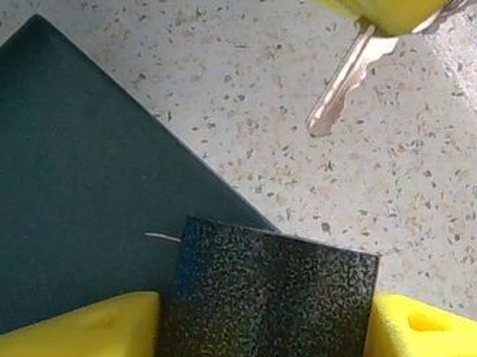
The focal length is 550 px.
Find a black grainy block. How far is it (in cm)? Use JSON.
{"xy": [268, 309], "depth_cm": 8.3}
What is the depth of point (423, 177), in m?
0.22
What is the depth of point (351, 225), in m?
0.22
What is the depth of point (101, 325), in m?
0.08
